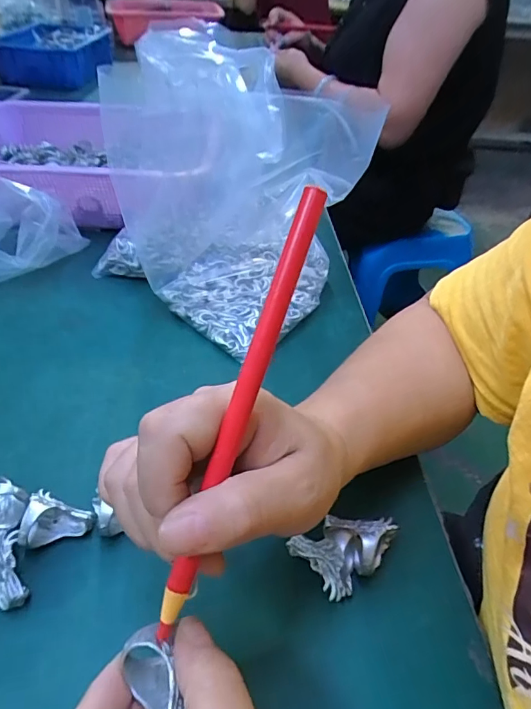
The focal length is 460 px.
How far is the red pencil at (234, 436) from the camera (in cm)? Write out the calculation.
Opposite edges: (317, 186), (160, 641)
Real size across the view ≈ 17.3 cm
Size in pixels = sqrt((317 - 160)^2 + (641 - 186)^2) = 481 px
Distance = focal length * real size / size in pixels = 460 * 17.3 / 481 = 16.5 cm
